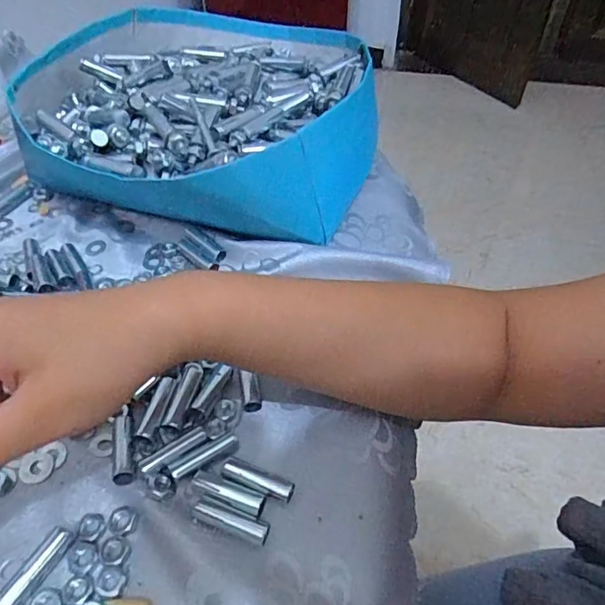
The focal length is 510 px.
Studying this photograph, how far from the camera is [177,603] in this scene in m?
0.231

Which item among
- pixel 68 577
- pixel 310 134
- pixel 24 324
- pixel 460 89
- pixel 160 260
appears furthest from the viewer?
pixel 460 89

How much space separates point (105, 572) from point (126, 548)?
1.3 centimetres

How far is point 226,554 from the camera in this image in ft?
0.801

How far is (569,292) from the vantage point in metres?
0.298

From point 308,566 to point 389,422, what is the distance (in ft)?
0.308

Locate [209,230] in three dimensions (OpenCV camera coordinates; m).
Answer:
(-0.074, -0.057, 0.402)

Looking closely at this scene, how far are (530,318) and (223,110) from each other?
268 millimetres

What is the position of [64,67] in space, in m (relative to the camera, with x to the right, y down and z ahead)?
(-0.213, -0.210, 0.453)

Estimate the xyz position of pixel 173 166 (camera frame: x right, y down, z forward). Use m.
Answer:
(-0.091, -0.096, 0.357)

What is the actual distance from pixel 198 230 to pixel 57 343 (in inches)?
8.63

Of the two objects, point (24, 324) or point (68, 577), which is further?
point (68, 577)

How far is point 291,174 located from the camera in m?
0.352

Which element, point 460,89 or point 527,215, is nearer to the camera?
point 527,215

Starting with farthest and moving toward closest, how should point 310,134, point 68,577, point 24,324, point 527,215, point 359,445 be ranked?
point 527,215 > point 310,134 > point 359,445 > point 68,577 > point 24,324

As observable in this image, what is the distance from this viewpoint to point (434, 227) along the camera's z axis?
1.613 m

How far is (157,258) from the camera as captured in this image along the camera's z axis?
393 mm

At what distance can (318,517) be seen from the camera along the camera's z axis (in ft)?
0.862

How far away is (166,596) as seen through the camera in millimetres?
234

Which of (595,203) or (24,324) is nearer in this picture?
(24,324)

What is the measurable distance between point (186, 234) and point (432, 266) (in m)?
0.190

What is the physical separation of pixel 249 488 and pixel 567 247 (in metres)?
1.653

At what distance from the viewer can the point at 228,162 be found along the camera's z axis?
0.332m
